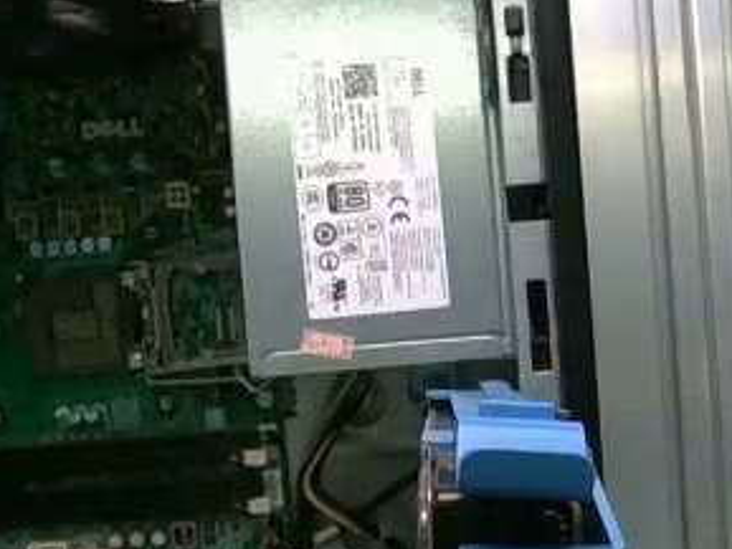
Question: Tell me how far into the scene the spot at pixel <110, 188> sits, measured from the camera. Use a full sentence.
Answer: The camera is separated from the spot at pixel <110, 188> by 44.6cm.

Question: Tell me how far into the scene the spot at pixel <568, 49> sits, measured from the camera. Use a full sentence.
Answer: The camera is separated from the spot at pixel <568, 49> by 29.4cm.

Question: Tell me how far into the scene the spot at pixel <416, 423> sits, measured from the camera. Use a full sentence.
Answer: The camera is separated from the spot at pixel <416, 423> by 44.5cm.

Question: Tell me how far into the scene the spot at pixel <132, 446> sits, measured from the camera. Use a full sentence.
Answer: The camera is separated from the spot at pixel <132, 446> by 43.6cm.

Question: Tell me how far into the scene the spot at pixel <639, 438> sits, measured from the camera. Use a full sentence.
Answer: The camera is separated from the spot at pixel <639, 438> by 45.3cm.

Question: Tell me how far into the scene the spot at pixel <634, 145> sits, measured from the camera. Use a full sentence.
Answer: The camera is separated from the spot at pixel <634, 145> by 46.1cm.

